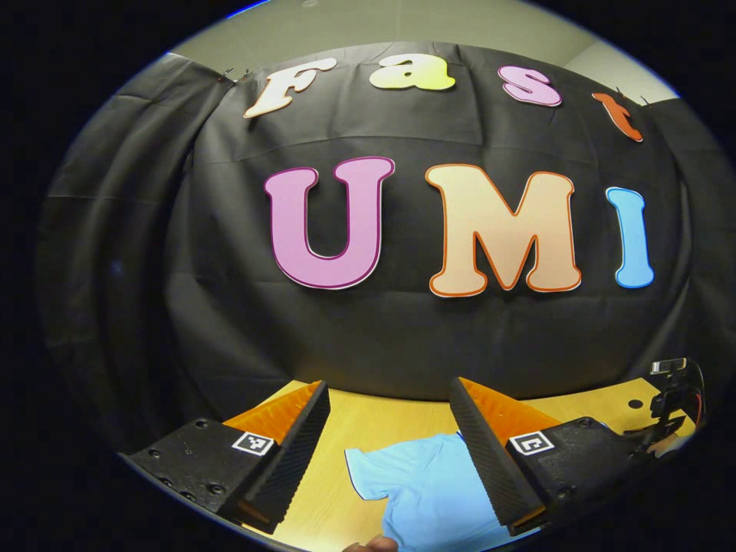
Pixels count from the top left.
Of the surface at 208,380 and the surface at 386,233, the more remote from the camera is the surface at 208,380.
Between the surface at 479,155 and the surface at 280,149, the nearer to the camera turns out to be the surface at 479,155.
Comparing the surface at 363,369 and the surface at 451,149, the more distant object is the surface at 363,369.
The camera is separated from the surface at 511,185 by 40.2 cm.
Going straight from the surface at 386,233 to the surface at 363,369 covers 35.0 cm.
